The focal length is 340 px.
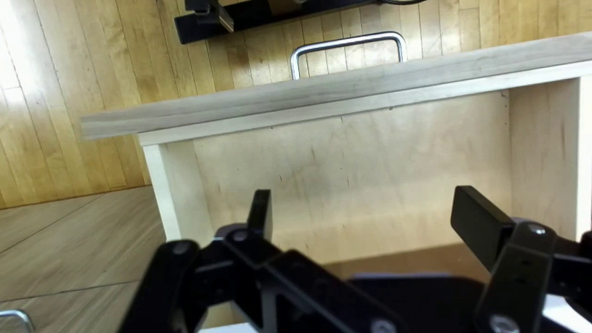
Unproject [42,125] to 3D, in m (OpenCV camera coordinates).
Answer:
(-0.816, -0.133, 1.086)

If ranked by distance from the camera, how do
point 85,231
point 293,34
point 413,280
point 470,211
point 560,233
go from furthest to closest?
point 293,34, point 85,231, point 560,233, point 470,211, point 413,280

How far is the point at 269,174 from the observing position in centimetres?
37.5

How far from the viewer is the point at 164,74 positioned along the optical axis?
104.1 centimetres

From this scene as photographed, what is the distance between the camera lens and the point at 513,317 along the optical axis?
7.2cm

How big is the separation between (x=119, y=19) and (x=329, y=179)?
965mm

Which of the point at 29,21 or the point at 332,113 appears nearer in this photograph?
the point at 332,113

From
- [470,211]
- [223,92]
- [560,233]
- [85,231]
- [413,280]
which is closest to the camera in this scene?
[413,280]

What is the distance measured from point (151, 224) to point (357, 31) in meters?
0.77

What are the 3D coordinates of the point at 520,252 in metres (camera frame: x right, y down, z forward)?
(0.064, 0.025, 0.098)

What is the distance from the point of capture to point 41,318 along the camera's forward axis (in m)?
0.41

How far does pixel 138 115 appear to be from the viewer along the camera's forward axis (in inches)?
10.28

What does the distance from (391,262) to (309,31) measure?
0.80 m

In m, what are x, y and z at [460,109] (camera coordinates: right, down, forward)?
(0.172, -0.061, 0.360)

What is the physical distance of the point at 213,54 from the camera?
102.8 centimetres

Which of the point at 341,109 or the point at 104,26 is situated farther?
the point at 104,26

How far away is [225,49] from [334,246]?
816mm

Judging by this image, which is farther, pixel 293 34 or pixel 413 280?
pixel 293 34

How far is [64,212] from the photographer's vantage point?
35.51 inches

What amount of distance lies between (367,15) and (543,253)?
3.366ft

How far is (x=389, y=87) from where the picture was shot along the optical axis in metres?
0.25

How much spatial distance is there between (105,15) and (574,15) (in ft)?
4.53

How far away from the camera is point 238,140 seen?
0.37 meters
